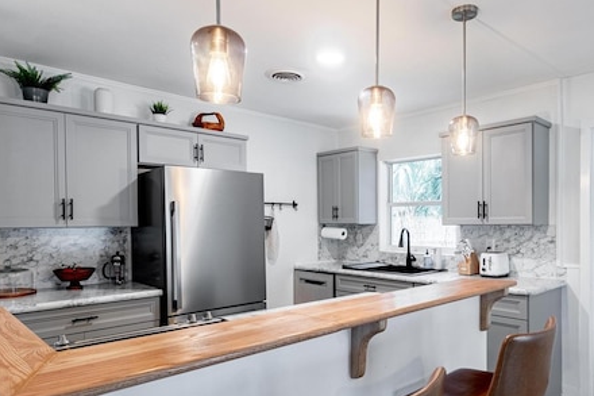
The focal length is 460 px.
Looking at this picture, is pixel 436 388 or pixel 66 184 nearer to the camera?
pixel 436 388

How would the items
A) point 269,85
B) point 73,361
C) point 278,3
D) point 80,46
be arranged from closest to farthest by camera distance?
point 73,361 < point 278,3 < point 80,46 < point 269,85

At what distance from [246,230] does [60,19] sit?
1745 mm

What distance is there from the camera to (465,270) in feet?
12.3

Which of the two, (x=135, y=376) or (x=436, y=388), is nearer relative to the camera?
(x=135, y=376)

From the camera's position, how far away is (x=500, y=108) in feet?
12.7

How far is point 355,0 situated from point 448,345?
5.69 feet

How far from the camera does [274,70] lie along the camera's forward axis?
3.39m

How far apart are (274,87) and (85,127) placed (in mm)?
1398

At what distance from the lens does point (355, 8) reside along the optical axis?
2.41 metres

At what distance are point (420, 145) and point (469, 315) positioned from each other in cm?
258

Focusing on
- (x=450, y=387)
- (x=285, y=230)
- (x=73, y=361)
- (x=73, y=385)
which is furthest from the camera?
(x=285, y=230)

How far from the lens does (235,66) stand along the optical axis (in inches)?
57.9

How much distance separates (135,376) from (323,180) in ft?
13.7

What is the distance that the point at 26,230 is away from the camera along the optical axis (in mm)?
3368

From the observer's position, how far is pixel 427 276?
3792mm

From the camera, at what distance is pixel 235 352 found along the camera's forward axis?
1090 mm

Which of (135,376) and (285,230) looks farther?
(285,230)

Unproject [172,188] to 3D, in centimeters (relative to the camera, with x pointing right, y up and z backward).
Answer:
(-84, 6, -323)

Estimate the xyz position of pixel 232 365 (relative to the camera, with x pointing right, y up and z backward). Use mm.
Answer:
(-182, -482, -1308)

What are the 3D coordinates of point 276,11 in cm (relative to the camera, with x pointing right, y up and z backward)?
(-10, 96, -248)

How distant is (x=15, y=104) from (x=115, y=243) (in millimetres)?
1172

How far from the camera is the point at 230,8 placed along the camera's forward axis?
248 centimetres
